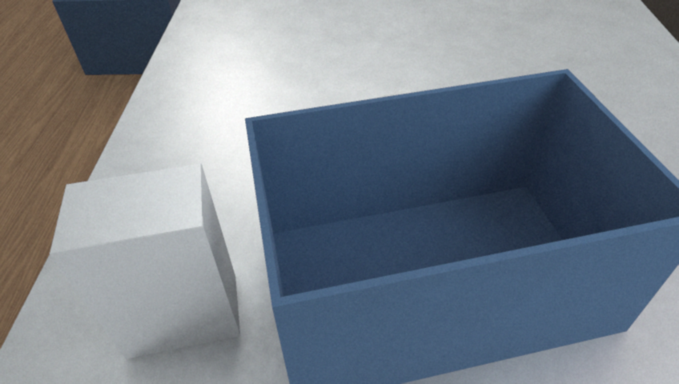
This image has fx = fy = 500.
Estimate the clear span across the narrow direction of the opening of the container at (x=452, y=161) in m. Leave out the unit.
0.213
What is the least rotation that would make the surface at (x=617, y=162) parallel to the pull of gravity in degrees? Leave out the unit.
0
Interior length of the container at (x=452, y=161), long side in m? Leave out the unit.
0.346
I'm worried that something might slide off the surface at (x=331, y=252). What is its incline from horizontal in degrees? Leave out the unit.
0
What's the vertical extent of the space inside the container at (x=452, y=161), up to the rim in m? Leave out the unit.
0.179
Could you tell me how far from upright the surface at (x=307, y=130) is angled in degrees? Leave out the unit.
0
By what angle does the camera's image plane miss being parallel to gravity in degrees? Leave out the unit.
46
